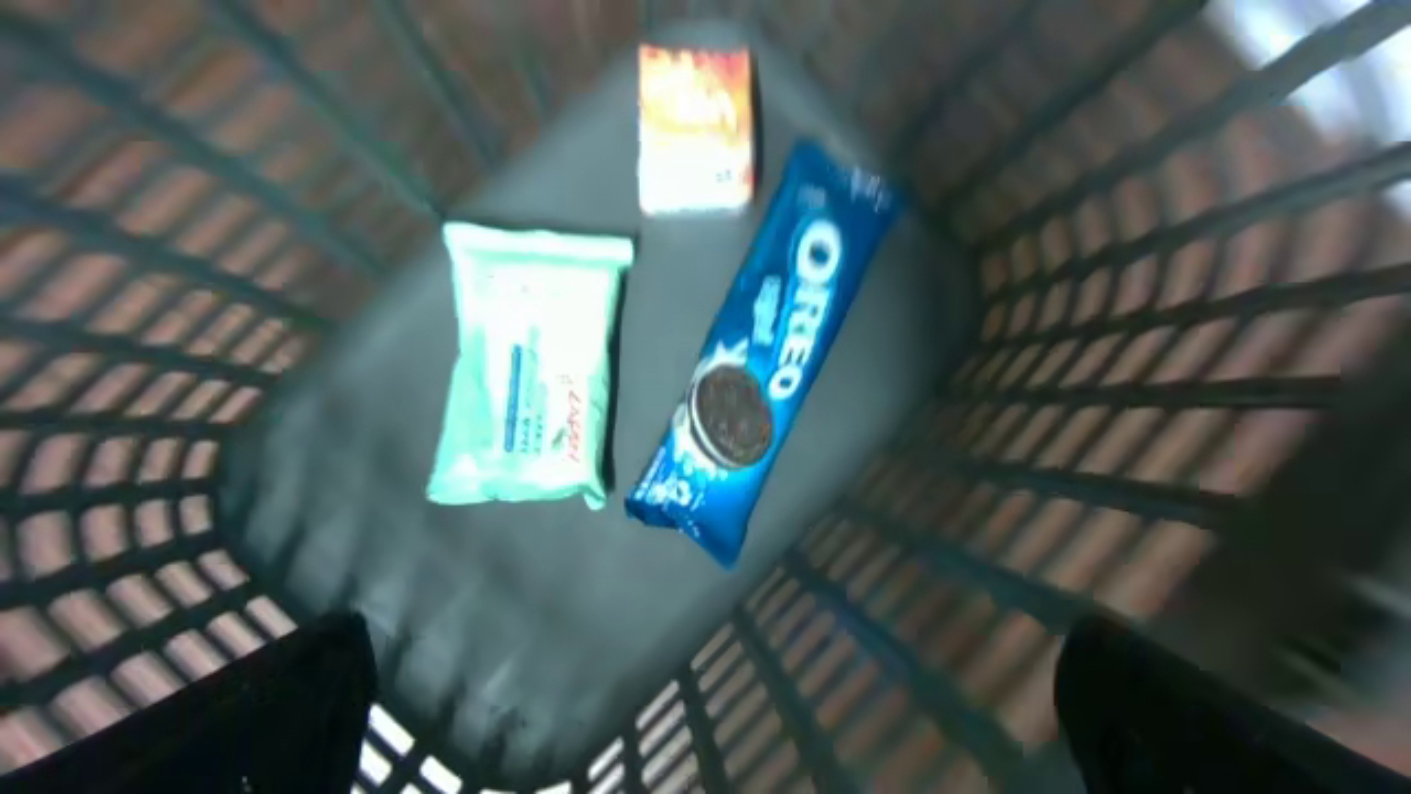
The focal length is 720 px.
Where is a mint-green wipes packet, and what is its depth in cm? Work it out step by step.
Location: (532, 365)
Opposite edges: (522, 500), (539, 229)
Span in pixels = sqrt((539 - 522)^2 + (500 - 229)^2) = 272 px
True span ≈ 13.0 cm
Distance from the camera = focal length * true span / span in pixels = 720 * 13.0 / 272 = 34.4 cm
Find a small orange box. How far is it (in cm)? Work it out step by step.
Location: (695, 129)
Opposite edges: (697, 49), (697, 210)
Span in pixels = 210 - 49 = 161 px
True span ≈ 7.9 cm
Distance from the camera = focal length * true span / span in pixels = 720 * 7.9 / 161 = 35.3 cm
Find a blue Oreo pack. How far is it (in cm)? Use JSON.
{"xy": [761, 356], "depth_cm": 34.7}
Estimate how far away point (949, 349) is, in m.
0.370
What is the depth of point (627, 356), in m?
0.361
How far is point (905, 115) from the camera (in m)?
0.328
